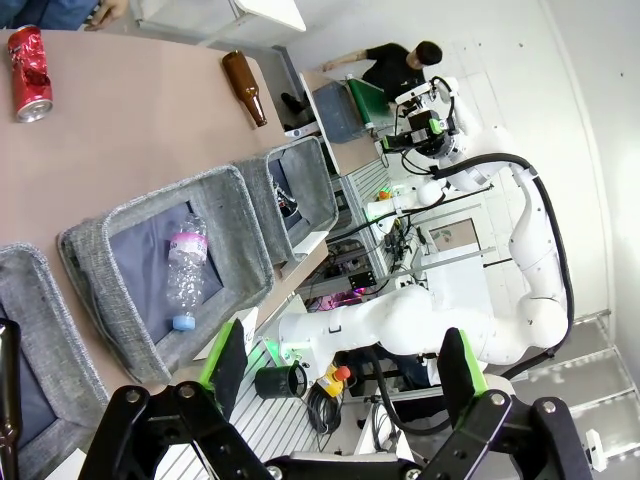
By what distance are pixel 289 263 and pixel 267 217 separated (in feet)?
0.486

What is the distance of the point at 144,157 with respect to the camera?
0.551m

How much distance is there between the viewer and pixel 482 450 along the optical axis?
0.070m

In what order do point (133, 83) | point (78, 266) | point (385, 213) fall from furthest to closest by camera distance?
point (385, 213)
point (133, 83)
point (78, 266)

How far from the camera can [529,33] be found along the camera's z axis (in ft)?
6.426

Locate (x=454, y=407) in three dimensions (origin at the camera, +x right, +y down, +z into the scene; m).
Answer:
(0.047, 0.053, 0.105)

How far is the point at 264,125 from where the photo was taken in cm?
92.0

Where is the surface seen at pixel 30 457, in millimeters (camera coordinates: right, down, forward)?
(-287, 213, 241)

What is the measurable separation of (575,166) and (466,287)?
1.629 meters

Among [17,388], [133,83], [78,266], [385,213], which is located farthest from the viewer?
[385,213]

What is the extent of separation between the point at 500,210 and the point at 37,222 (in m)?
2.838

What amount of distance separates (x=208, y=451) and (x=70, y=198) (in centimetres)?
46.9

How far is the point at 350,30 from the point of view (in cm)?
242.2

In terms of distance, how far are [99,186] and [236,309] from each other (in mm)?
293

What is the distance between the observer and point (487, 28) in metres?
2.069

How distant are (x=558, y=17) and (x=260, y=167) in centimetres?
270.5

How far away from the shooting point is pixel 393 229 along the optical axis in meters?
1.769

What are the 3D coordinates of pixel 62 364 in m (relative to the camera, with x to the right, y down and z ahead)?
(-0.260, 0.121, 0.301)

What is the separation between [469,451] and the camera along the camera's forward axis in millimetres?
70

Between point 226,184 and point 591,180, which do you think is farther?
point 591,180

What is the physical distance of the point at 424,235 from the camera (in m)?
2.038

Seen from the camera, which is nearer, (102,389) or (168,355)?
(102,389)

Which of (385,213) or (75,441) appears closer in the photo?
(75,441)
